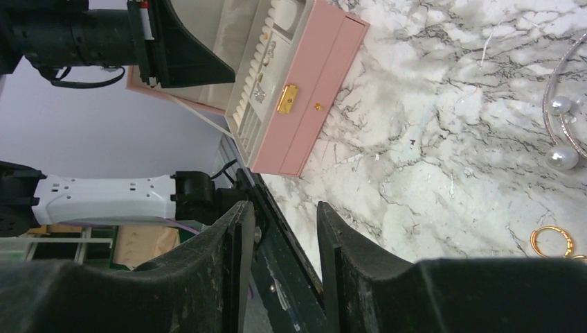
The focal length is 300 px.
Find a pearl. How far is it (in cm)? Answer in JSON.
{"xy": [561, 155], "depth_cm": 17.7}
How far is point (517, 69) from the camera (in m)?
0.214
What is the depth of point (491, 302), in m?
0.030
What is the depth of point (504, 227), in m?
0.210
